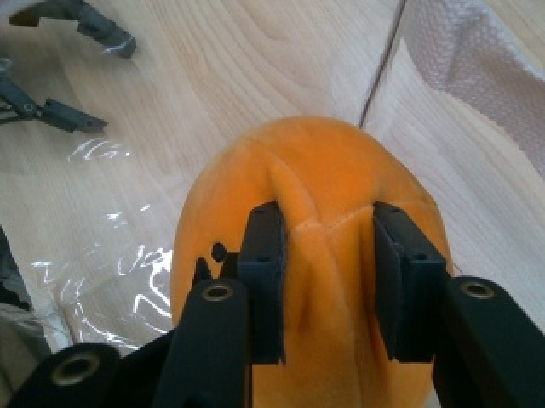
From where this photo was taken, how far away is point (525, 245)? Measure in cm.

24.3

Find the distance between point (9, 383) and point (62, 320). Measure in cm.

8.1

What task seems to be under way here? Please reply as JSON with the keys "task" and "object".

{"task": "grasping", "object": "orange plush item"}

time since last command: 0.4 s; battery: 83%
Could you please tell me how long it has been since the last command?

0.4 s

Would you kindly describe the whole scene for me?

Two black gripper fingers are pressing into a rounded, soft orange item with some small black markings on its left side. It is on a pale wood-grain surface, with clear, shiny plastic to the left and a white textured material at the upper right. Parts of another dark mechanical device are visible at the upper left.

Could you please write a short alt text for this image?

A black gripper closes around a soft orange plush object above a light wood-grain surface.

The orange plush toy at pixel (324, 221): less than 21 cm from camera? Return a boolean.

True

